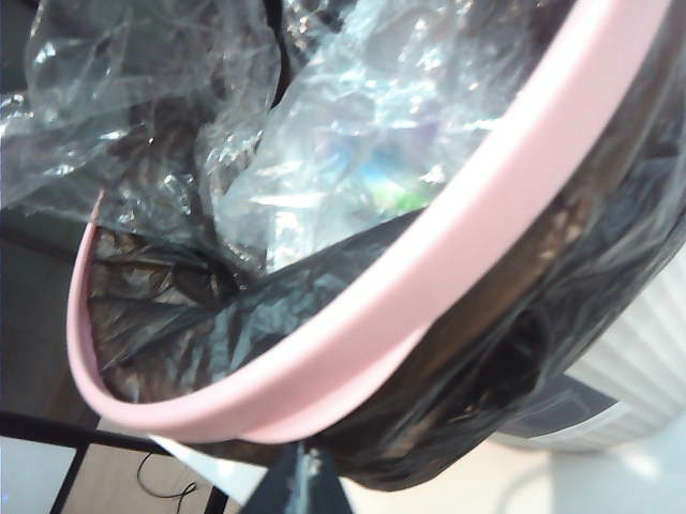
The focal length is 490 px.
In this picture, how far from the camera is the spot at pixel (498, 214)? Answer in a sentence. The image puts the spot at pixel (498, 214) at a depth of 8.0 cm.
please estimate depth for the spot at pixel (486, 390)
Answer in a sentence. Relative to the camera, the spot at pixel (486, 390) sits at a depth of 11.6 cm.
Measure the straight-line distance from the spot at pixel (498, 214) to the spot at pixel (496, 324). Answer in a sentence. The 3D distance between the spot at pixel (498, 214) and the spot at pixel (496, 324) comes to 2.2 cm.
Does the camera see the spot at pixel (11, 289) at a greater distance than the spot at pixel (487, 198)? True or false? true
